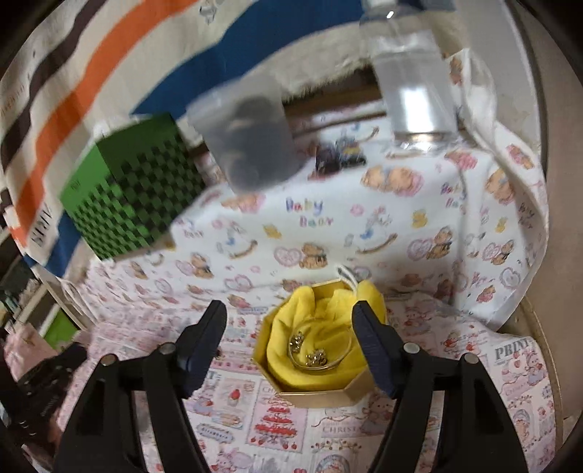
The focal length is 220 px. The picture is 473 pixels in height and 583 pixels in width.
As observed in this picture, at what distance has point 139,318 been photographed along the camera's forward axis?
0.342 m

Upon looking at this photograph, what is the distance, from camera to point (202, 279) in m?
0.263

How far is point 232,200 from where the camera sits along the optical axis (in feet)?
0.684

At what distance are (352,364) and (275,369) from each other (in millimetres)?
65

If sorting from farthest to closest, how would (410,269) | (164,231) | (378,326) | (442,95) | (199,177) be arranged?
(199,177)
(164,231)
(410,269)
(442,95)
(378,326)

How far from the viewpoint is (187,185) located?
0.883 ft

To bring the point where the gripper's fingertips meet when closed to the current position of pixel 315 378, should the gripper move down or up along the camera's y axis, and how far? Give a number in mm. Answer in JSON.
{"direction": "down", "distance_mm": 67}

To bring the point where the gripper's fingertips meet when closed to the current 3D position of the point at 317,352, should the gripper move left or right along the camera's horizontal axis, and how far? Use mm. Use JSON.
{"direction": "right", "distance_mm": 23}

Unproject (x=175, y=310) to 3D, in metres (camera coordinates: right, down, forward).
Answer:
(-0.193, 0.110, 0.330)

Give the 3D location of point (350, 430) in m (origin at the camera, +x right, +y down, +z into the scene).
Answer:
(0.048, 0.148, 0.127)

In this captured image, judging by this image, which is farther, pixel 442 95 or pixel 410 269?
pixel 410 269

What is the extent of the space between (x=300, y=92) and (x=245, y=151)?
0.094 m

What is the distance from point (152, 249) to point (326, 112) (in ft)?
0.912

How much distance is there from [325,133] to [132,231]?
25.0cm

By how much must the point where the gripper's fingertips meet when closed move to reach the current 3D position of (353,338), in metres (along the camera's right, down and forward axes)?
(0.055, 0.047, 0.052)

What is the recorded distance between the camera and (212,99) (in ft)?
0.501

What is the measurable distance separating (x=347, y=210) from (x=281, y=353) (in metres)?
0.139

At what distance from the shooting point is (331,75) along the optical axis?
16.9cm

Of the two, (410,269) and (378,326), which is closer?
(378,326)

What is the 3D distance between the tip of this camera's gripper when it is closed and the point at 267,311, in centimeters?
15.1

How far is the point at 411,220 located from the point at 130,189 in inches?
10.59

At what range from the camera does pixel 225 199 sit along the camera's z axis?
21.5 centimetres

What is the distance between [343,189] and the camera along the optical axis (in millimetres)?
167

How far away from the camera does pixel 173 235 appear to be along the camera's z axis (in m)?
0.229

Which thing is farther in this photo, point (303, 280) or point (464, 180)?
point (303, 280)

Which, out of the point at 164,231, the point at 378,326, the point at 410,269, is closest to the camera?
the point at 378,326

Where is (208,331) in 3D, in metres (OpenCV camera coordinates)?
(-0.035, 0.037, 0.086)
